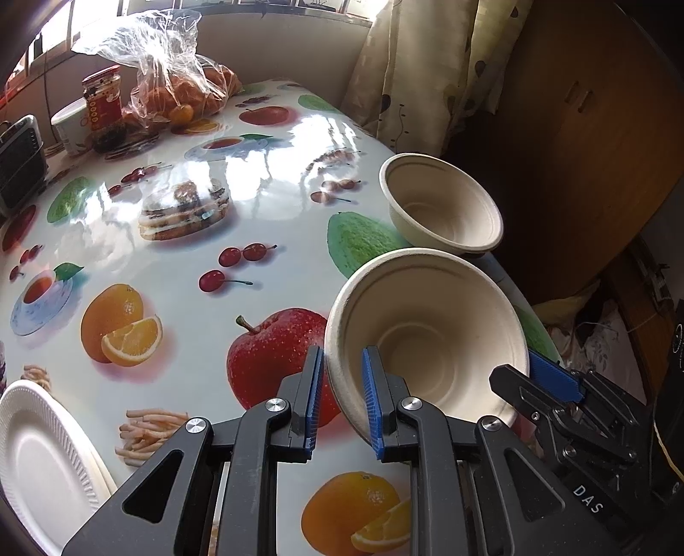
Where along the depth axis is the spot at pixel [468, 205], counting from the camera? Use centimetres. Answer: That's 25.4 centimetres.
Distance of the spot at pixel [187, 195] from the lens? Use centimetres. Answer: Roughly 22.1 centimetres from the viewpoint.
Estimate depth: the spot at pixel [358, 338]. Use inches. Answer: 6.1 inches from the camera.
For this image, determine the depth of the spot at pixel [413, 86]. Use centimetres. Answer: It's about 40.2 centimetres away.
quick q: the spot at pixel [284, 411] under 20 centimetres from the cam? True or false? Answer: true
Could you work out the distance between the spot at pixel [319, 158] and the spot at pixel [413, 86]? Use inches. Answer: Straight line: 12.5 inches.
